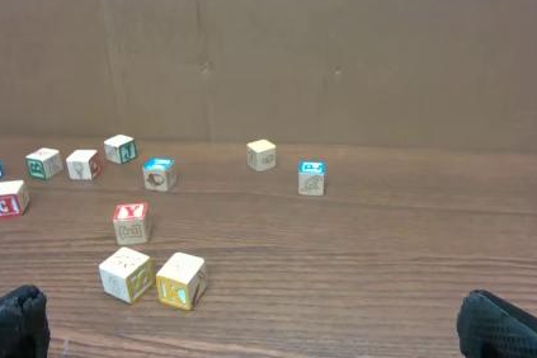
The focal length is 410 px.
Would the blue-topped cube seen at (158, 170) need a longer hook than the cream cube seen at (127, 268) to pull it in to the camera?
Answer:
yes
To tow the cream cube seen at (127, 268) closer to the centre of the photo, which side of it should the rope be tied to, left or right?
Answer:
right
